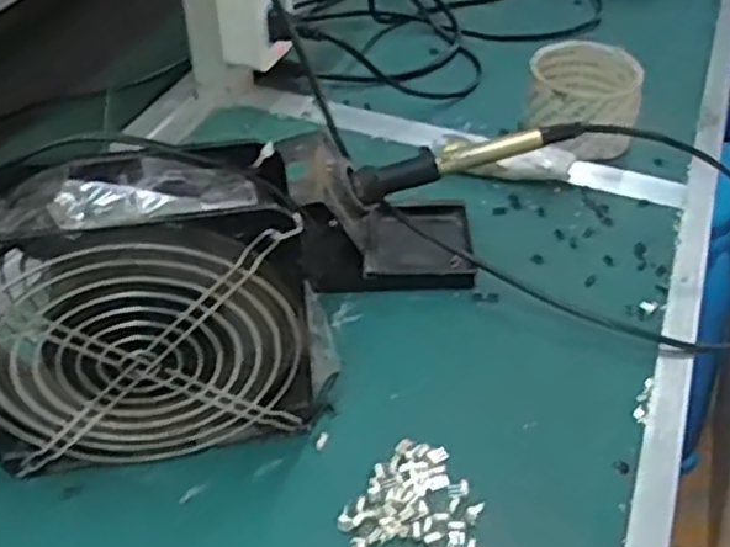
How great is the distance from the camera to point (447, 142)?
0.609 m

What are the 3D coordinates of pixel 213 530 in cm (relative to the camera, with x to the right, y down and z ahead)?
(-7.1, 12.2, 40.1)

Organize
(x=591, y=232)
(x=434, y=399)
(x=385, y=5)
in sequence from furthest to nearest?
1. (x=385, y=5)
2. (x=591, y=232)
3. (x=434, y=399)

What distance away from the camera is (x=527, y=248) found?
0.539m

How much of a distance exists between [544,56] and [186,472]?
1.356ft

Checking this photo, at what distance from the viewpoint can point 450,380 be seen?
46.4 cm

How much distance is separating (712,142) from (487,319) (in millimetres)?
283

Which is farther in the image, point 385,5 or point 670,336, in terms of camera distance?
point 385,5

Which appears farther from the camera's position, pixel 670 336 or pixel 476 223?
pixel 476 223

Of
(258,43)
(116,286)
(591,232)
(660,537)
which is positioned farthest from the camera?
(258,43)

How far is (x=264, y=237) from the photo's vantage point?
348 millimetres

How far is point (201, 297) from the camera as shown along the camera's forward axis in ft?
1.171

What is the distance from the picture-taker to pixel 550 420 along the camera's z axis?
44.1 cm

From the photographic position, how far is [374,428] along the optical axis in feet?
1.437

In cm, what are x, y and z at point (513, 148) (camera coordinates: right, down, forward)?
(8.9, -7.4, 48.7)

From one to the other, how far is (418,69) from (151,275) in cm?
45.5

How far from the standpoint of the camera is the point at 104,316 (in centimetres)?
35.6

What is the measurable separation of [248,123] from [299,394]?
0.304 metres

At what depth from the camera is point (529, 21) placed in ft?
2.549

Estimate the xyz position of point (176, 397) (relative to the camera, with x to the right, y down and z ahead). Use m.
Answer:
(-0.087, 0.058, 0.395)

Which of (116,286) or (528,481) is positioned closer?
(116,286)

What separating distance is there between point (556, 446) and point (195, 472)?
0.185 meters

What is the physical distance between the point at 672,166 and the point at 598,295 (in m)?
0.159
